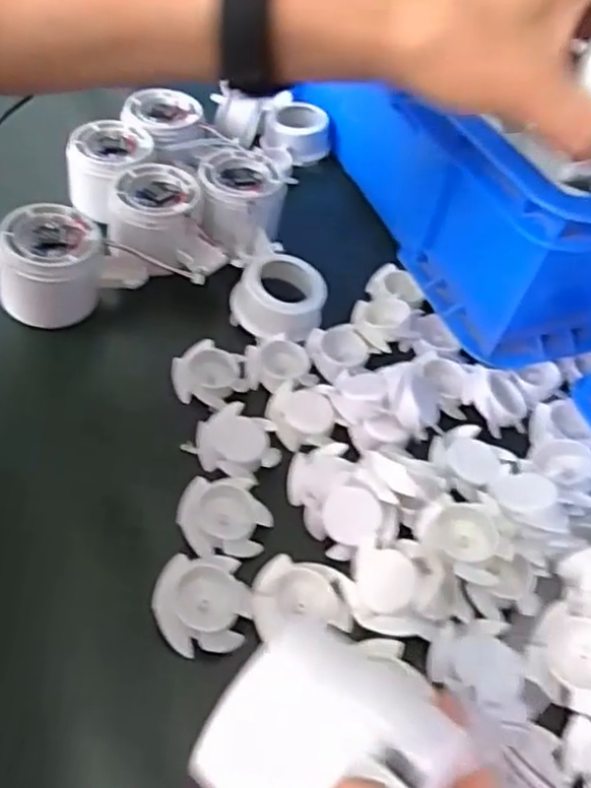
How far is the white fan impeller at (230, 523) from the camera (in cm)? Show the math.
Edge pixels: (176, 521), (272, 521)
Real span ≈ 4.5 cm
Apparent span = 272 - 176 = 96 px
Focal length ≈ 690 px
Distance from the camera = focal length × real span / apparent span = 690 × 4.5 / 96 = 32.3 cm
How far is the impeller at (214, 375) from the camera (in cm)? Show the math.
Edge pixels: (171, 380), (247, 381)
Real span ≈ 4.3 cm
Apparent span = √((247 - 171)² + (381 - 380)²) = 76 px
Distance from the camera = focal length × real span / apparent span = 690 × 4.3 / 76 = 39.0 cm
